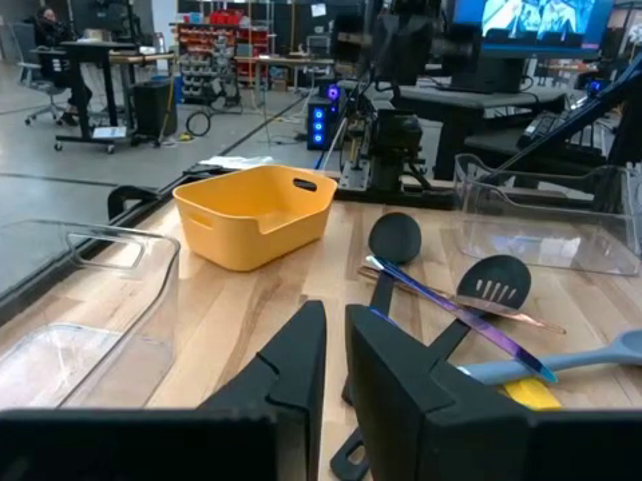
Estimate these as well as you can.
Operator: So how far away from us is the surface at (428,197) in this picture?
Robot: ~788 millimetres
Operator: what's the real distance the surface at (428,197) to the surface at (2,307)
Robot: ~651 millimetres
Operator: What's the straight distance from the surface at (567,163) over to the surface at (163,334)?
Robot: ~823 millimetres
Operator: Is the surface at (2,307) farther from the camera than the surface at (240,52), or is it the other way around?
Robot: The surface at (240,52)
